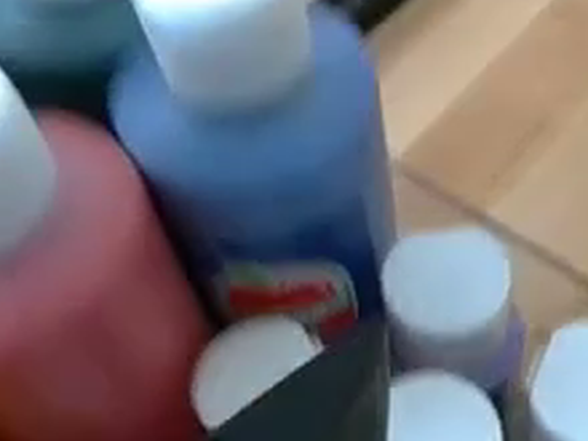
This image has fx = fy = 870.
Operator: Find the real distance, not the image one, between pixel (394, 279) and pixel (495, 188). Use millimeters.
Robot: 148
Operator: For this image, determine the depth of pixel (362, 343). Use millimeters.
Robot: 102
Operator: Distance of pixel (124, 38) from the lens? Use millimeters.
Robot: 175
Operator: Estimate depth: pixel (461, 49). Use millimeters.
Robot: 356
Operator: Are the camera and pixel (420, 415) separated by more than 300 millimetres?
Robot: no
Operator: I want the one farther from the camera, pixel (495, 188) or pixel (394, 279).
Robot: pixel (495, 188)
Operator: Less than 90 millimetres between the lens and pixel (316, 65)?
Robot: no
Operator: Please compute the straight-line distance between pixel (124, 38) and pixel (420, 415). Use millimeters.
Robot: 92
